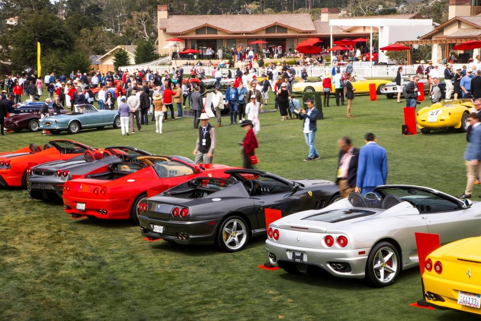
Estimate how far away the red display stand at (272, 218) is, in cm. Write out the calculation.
Edge pixels: (267, 208), (267, 228)
Physical size ≈ 31.6 cm
Apparent size = 228 − 208 = 20 px
Focal length ≈ 660 px
Distance = focal length × physical size ÷ apparent size = 660 × 31.6 ÷ 20 = 1042.8 cm
